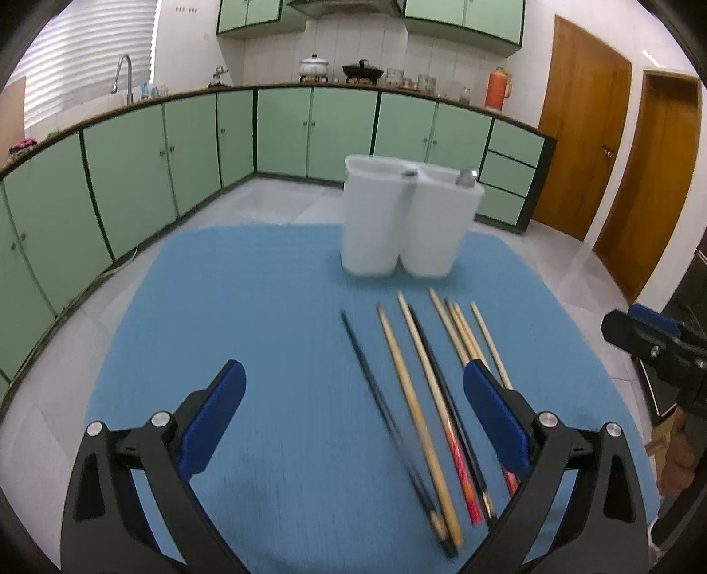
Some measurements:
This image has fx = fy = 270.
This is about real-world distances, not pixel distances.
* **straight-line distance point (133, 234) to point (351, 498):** 1484 millimetres.
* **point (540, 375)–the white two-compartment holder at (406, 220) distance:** 219 millimetres.
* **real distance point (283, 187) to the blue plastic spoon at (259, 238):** Not in the image.
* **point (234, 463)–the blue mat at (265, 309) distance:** 154 millimetres.
